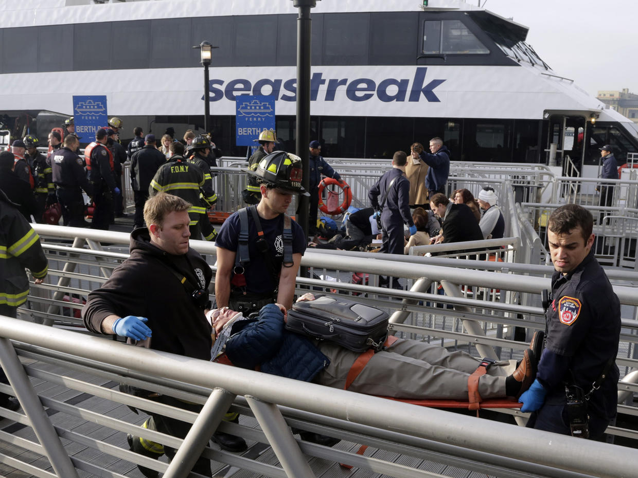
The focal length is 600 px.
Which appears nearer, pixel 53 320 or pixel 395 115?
pixel 53 320

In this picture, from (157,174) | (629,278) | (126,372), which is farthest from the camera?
(157,174)

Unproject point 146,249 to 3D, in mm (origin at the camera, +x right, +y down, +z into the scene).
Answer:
(-814, 47, 2824)

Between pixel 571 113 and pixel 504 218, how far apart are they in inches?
327

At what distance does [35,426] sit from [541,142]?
16.7 metres

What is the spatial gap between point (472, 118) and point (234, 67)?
786 cm

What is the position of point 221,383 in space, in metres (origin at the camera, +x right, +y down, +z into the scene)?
(-0.33, 0.50, 2.05)

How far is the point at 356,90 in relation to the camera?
721 inches

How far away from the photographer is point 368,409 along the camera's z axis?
1812 millimetres

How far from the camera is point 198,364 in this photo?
2.12 m

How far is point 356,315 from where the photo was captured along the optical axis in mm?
3045

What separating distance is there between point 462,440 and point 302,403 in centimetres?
50

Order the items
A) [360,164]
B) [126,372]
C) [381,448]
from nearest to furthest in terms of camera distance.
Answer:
[381,448], [126,372], [360,164]

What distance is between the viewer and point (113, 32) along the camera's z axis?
21.1 m

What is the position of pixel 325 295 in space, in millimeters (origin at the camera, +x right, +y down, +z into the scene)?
(38, 337, 3533)

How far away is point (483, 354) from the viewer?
3.78 metres

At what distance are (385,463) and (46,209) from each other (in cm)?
1068

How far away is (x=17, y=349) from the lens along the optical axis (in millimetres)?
2734

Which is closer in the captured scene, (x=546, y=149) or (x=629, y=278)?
(x=629, y=278)

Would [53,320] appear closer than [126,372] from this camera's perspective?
No

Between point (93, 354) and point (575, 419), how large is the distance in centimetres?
204

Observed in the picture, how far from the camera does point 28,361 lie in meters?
4.64

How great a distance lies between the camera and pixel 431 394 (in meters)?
2.94
